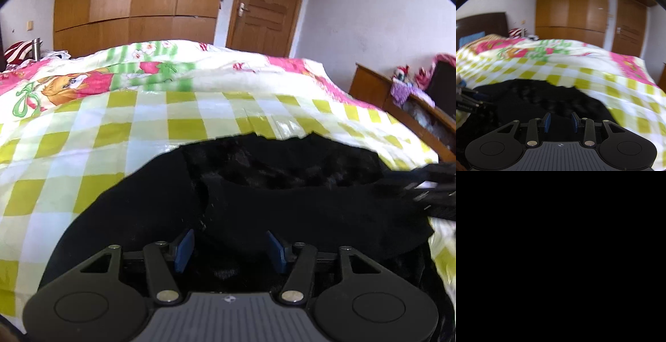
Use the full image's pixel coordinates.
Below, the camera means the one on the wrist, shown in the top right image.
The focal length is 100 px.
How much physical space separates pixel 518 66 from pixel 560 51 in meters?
0.366

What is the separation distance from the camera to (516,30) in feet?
4.367

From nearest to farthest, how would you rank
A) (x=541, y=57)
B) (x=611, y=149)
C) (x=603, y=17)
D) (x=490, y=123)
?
(x=611, y=149) → (x=490, y=123) → (x=541, y=57) → (x=603, y=17)

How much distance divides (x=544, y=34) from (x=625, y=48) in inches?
83.40

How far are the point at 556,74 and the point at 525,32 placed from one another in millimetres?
1581

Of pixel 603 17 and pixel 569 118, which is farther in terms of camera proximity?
pixel 603 17

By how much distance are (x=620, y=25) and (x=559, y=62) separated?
8.260 ft

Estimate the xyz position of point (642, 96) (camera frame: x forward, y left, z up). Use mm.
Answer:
(320, -356, -20)

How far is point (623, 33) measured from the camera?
1.815 m

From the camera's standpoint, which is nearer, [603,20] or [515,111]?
[515,111]

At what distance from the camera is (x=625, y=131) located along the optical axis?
0.063 metres

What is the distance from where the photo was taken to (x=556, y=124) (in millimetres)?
213

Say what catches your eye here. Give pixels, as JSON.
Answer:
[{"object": "dark headboard", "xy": [482, 26]}]

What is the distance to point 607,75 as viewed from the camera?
0.396 metres

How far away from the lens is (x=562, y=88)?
12.63 inches

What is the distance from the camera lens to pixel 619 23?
67.32 inches

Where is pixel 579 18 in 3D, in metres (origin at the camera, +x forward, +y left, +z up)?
(1.602, -0.376, 1.517)

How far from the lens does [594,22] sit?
1.558 meters
